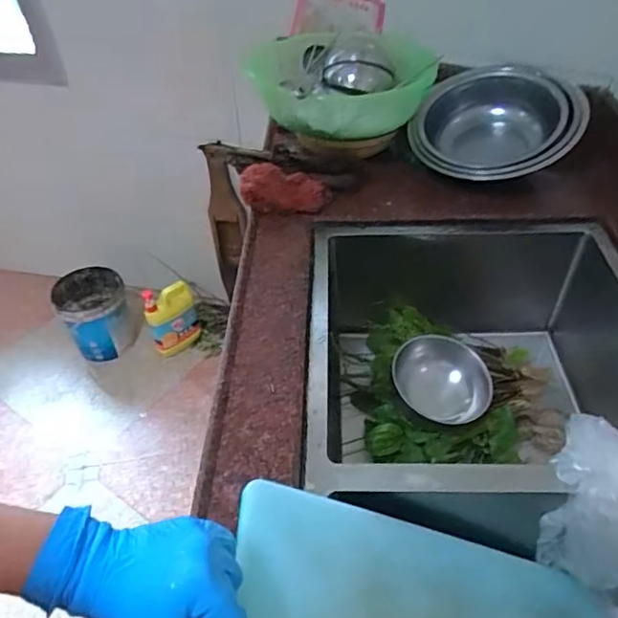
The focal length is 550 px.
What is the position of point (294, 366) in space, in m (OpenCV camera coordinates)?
(-0.017, 0.065, 0.619)

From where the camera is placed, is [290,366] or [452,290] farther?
[452,290]

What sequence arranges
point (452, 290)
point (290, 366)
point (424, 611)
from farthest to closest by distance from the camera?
1. point (452, 290)
2. point (290, 366)
3. point (424, 611)

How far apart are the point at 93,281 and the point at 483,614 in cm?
152.8

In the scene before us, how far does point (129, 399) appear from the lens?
1.589 metres

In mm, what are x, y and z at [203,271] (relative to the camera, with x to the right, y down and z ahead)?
(-420, -150, 2189)

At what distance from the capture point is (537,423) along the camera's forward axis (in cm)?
78.6

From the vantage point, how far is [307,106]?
80.8cm

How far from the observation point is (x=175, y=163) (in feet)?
5.875

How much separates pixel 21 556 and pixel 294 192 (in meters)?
0.608

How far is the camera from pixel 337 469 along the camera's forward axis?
538mm

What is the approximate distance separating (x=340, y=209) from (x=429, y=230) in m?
0.139

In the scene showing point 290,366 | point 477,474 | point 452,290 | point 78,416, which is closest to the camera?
point 477,474

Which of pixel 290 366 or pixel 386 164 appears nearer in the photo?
pixel 290 366

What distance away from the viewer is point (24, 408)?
1.626 meters

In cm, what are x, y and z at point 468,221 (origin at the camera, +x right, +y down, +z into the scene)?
(23.5, -12.9, 81.3)

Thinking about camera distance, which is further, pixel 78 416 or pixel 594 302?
pixel 78 416

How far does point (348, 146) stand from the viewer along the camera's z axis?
889mm

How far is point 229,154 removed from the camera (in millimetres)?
932

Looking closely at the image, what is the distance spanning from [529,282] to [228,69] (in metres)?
0.955

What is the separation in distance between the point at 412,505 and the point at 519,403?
1.102 feet

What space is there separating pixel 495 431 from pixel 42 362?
1.433m

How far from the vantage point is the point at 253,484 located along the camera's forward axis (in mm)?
471
